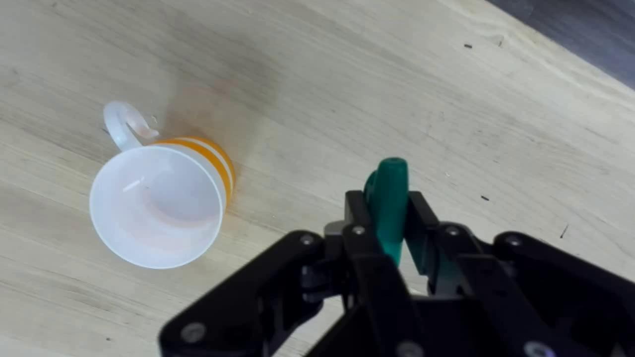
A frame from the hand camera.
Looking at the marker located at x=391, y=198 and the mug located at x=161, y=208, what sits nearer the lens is the marker.
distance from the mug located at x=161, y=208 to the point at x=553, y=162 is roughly 32.4 centimetres
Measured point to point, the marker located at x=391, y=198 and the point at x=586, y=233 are 28.0 centimetres apart.
